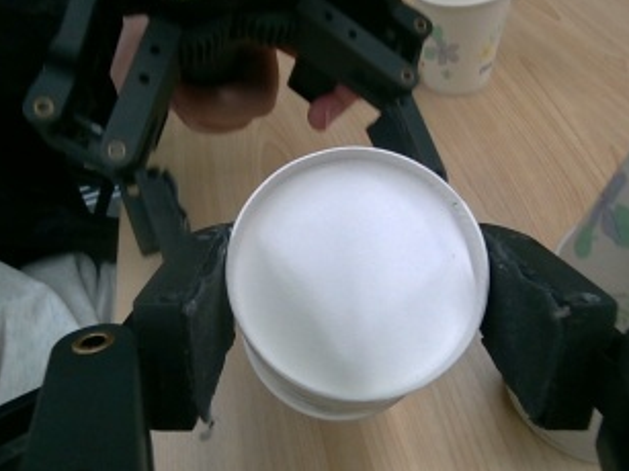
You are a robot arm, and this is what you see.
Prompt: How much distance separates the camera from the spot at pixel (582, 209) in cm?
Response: 27.4 centimeters

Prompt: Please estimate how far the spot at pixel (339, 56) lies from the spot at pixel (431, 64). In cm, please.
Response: 21.8 centimeters

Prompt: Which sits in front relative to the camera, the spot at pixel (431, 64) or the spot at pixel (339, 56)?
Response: The spot at pixel (339, 56)

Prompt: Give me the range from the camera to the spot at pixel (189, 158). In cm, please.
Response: 36.8 centimeters

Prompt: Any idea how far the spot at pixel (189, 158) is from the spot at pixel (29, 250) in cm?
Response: 13.9 centimeters

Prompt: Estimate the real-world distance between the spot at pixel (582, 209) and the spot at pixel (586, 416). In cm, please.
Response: 23.8 centimeters

